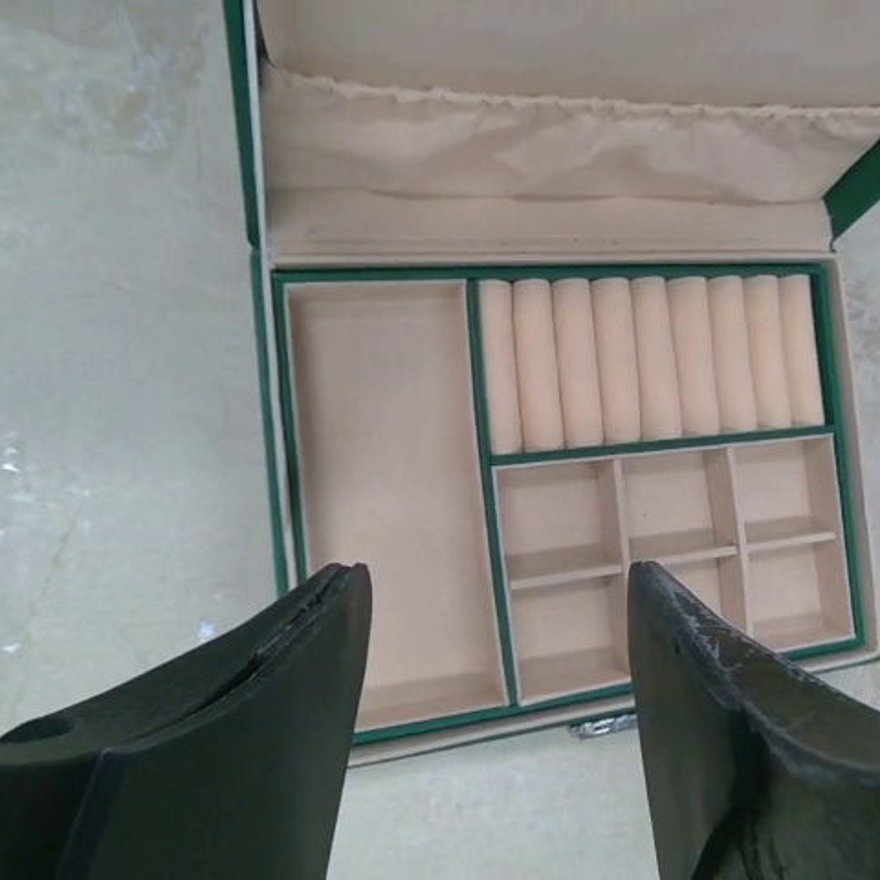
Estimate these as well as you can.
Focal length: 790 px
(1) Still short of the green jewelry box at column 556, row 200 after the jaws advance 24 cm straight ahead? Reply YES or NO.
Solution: NO
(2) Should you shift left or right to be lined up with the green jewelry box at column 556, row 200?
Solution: right
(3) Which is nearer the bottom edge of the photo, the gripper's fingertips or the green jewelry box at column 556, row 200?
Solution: the gripper's fingertips
